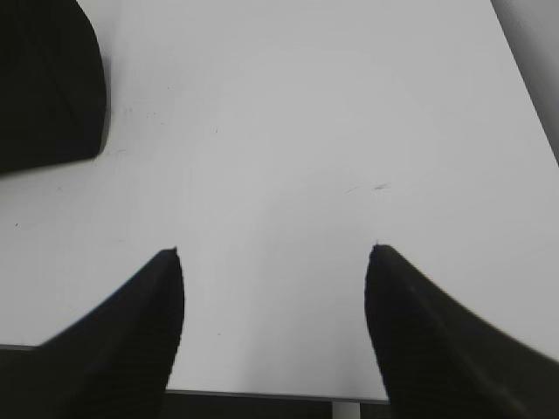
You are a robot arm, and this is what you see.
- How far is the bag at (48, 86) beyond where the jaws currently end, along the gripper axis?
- Along the gripper's pointing direction, the bag at (48, 86) lies ahead of the fingertips by 25.1 centimeters.
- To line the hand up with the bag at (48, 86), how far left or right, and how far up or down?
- The sideways and vertical offset from the gripper's axis to the bag at (48, 86) is 17.6 centimeters to the left and 0.9 centimeters up.
